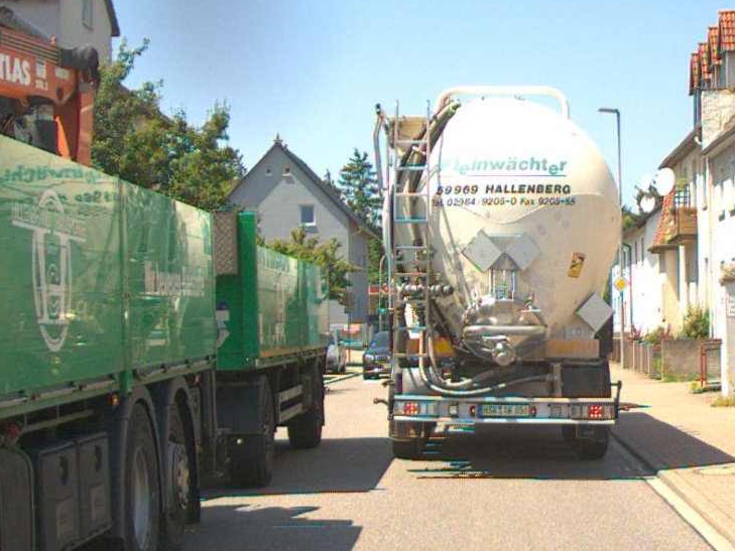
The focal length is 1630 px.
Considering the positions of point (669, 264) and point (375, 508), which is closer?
point (375, 508)

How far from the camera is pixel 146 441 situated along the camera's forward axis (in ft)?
31.5

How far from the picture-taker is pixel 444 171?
16356 mm

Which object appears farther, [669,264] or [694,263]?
[669,264]

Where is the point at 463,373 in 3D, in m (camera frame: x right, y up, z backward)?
(0.99, -0.97, -16.87)

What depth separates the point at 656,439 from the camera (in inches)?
818

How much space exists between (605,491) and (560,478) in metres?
1.14

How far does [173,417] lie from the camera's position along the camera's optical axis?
10.6 metres

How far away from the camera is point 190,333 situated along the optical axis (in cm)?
1098

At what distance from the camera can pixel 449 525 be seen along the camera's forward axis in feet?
40.7

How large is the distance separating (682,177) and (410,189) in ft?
144

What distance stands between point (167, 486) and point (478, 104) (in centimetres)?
721

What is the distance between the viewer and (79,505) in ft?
26.6

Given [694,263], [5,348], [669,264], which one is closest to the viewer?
[5,348]

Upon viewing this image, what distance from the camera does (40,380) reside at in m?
7.14

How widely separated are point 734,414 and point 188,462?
644 inches

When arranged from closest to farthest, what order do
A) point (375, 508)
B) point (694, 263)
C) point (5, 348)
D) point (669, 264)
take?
point (5, 348)
point (375, 508)
point (694, 263)
point (669, 264)

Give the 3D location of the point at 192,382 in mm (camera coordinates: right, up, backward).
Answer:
(-1207, -710, -11384)

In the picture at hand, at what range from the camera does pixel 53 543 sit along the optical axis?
771cm

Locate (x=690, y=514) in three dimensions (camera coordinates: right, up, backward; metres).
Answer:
(2.61, -1.85, -12.99)

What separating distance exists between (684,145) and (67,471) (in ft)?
168

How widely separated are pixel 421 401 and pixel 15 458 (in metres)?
9.11
